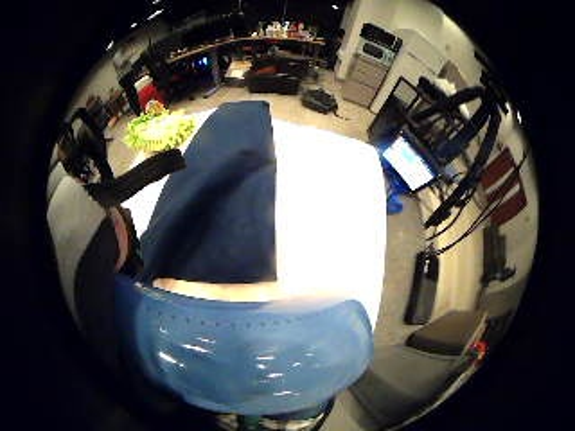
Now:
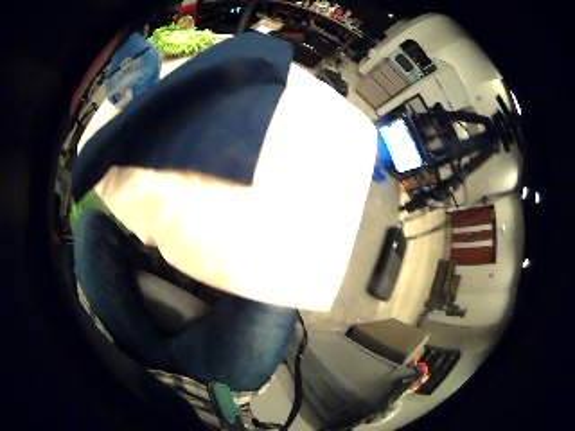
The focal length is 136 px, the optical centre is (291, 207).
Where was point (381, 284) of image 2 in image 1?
[417, 314]
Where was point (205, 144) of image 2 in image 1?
[226, 256]
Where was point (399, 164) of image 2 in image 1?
[412, 180]
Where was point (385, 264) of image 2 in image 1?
[417, 295]
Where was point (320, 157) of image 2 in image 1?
[331, 223]
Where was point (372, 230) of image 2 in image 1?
[400, 266]
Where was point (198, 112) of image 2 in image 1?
[208, 224]
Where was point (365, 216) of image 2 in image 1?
[390, 257]
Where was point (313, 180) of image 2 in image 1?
[330, 251]
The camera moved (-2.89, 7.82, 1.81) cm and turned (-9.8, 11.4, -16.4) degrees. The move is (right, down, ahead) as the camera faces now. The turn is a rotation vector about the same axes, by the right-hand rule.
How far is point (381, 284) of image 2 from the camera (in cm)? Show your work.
Same point in image 1: (417, 314)
Lens distortion: too large to triangulate
Depth ≈ 19.3 cm
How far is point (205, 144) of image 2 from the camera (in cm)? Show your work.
Same point in image 1: (226, 256)
Lens distortion: too large to triangulate
Depth ≈ 12.8 cm
